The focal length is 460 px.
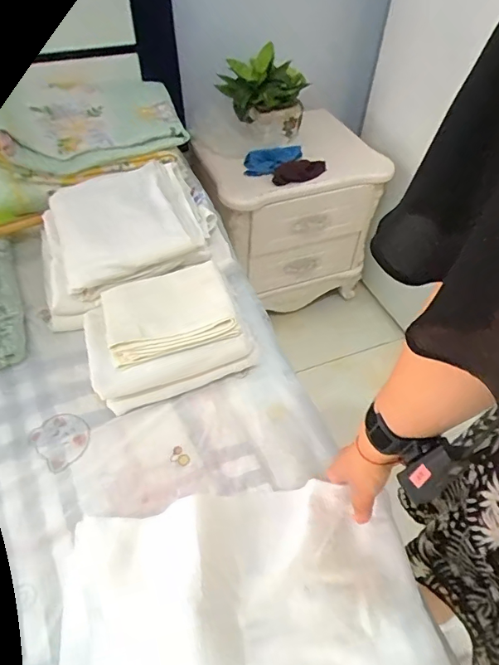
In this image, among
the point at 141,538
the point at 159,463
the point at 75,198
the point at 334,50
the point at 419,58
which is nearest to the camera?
the point at 141,538

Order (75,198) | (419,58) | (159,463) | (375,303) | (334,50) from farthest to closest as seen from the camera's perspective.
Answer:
(375,303), (419,58), (334,50), (75,198), (159,463)

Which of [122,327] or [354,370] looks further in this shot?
[354,370]

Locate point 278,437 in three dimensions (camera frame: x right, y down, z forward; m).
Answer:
(0.040, 0.147, 0.651)

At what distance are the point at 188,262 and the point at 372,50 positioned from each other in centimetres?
87.9

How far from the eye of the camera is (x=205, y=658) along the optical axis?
477mm

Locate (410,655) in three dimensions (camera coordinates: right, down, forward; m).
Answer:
(0.171, 0.342, 0.492)

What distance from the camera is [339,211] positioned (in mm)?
1188

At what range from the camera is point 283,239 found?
1.174 m

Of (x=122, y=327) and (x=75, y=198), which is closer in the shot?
(x=122, y=327)

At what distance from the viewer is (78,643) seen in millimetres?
467

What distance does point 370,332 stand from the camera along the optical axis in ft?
4.681

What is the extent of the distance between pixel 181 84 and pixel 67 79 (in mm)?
268

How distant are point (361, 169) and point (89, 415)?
88.3cm

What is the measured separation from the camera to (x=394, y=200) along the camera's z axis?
1.347 m

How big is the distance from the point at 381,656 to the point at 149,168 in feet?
2.602

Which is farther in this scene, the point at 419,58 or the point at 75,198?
the point at 419,58

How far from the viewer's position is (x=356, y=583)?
20.90 inches

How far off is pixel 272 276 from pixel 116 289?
0.651m

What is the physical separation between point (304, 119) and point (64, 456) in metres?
0.941

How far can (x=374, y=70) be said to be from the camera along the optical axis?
1233 mm

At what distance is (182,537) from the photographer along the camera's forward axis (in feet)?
1.800

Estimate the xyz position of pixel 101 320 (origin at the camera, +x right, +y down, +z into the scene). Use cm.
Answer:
(-22.0, -1.8, 69.0)
